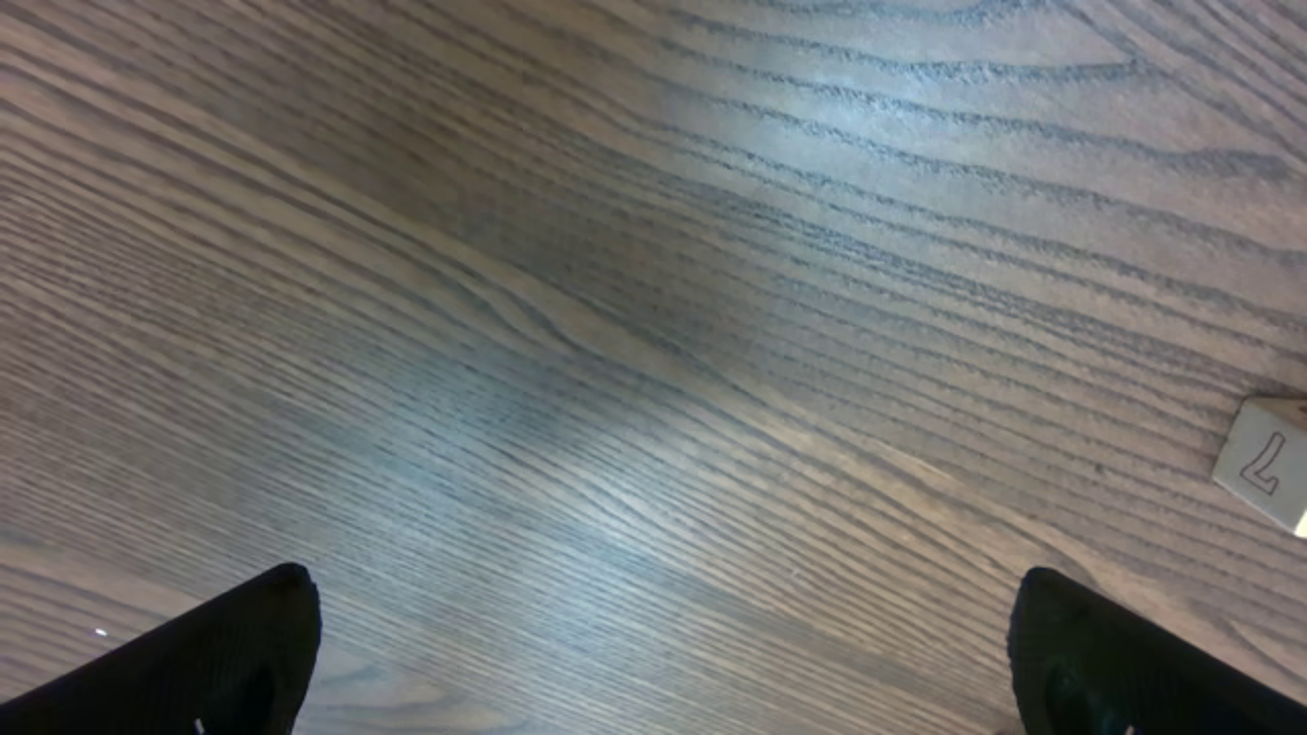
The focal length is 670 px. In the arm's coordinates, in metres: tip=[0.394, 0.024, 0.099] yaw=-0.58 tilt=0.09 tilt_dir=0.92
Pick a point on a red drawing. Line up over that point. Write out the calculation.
Red drawing: pixel (1263, 480)
Spot straight below the gripper: (651, 351)
Offset right in the picture: about 0.178 m
Offset up in the picture: about -0.031 m
Picture right, in the arm's axes = (cos(yaw), sin(yaw)) = (cos(-0.58), sin(-0.58)) = (0.836, -0.548)
Picture up, in the arm's axes = (-sin(yaw), cos(yaw)) = (0.548, 0.836)
Move = offset right * picture right + offset up * picture up = 0.178 * (0.836, -0.548) + (-0.031) * (0.548, 0.836) = (0.132, -0.123) m
Target = tip + move = (0.394, 0.024) + (0.132, -0.123) = (0.526, -0.099) m
Length of the move = sqrt(0.132^2 + (-0.123)^2) = 0.180 m
Lined up before moving (within 0.02 m)? 0.180 >= 0.02, so no
